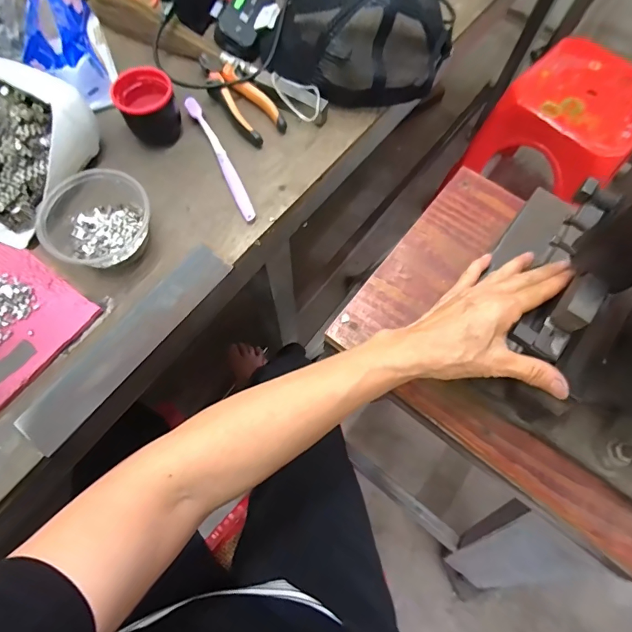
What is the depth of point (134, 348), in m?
0.407
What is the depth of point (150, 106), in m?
0.449
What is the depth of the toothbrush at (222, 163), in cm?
48.0
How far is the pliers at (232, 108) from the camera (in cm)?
51.3
